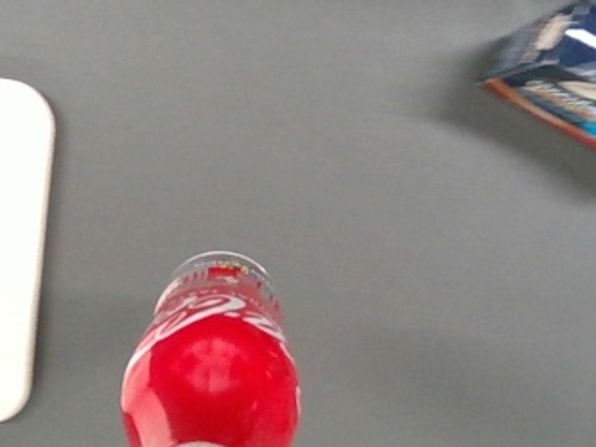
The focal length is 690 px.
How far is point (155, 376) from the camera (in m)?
0.180
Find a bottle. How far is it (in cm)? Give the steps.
Position in the image: (212, 397)
Edge pixels: (128, 438), (293, 438)
Span in the image = 293 − 128 = 165 px
Real span ≈ 4.3 cm
Depth = focal length × real span / span in the image = 690 × 4.3 / 165 = 18.0 cm
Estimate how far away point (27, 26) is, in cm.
51.3
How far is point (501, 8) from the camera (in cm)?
51.0
